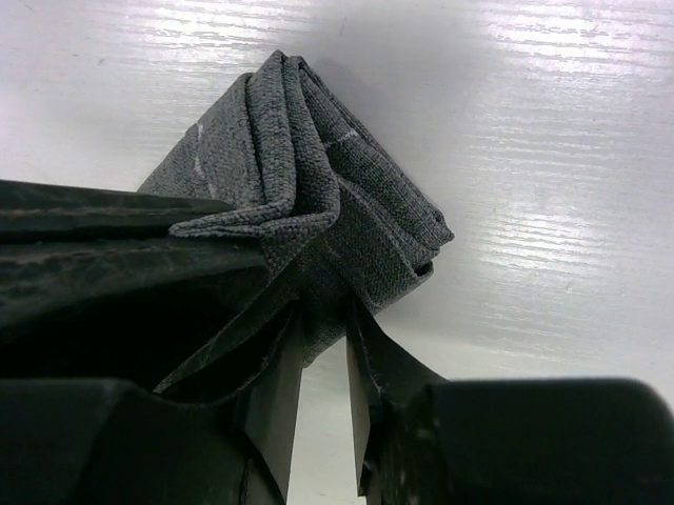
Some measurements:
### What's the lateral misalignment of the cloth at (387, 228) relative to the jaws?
Looks like 2.0 cm to the right.

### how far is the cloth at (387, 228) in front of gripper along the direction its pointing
1.0 cm forward.

